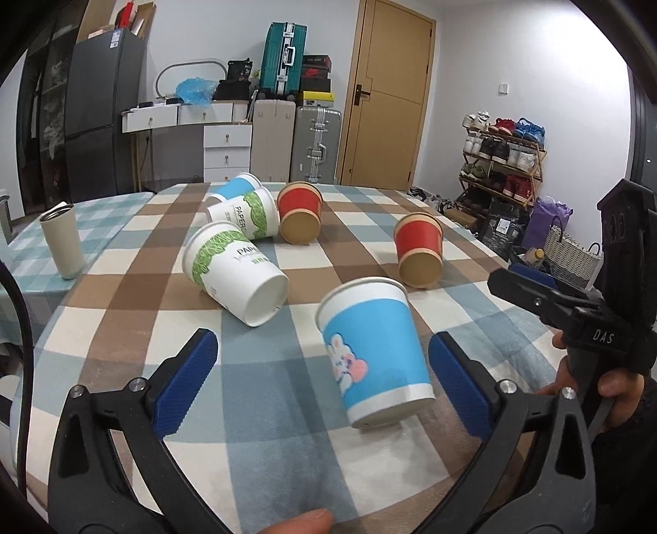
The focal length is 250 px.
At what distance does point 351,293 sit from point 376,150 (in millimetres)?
3064

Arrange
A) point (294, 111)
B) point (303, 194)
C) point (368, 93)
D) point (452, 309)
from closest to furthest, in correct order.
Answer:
point (452, 309) → point (303, 194) → point (294, 111) → point (368, 93)

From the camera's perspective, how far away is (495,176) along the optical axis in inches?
70.26

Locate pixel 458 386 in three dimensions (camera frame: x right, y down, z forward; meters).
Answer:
(0.052, 0.048, 0.078)

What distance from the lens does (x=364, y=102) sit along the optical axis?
8.139 feet

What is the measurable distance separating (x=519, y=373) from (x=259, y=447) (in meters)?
0.259

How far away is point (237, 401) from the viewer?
0.157 metres

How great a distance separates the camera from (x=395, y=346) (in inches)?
5.59

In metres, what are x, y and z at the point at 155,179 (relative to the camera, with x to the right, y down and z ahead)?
(-1.670, -0.814, 2.021)

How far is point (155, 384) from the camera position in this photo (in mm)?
63

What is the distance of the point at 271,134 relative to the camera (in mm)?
1748

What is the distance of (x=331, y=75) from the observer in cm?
219.9

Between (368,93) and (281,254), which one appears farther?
(368,93)

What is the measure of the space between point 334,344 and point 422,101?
3578 mm

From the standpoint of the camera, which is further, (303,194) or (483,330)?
(303,194)

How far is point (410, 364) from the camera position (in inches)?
5.29

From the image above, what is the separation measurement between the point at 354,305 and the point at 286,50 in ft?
7.022

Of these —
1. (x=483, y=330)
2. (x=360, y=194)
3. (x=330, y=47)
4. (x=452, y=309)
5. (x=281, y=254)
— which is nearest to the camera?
(x=483, y=330)

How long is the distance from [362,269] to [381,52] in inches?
125.97

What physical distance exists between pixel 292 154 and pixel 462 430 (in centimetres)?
203.3

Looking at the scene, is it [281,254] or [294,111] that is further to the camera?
[294,111]

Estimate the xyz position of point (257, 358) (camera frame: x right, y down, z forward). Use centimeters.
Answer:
(-5.4, 8.1, 19.4)

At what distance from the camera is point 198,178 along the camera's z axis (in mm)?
2113
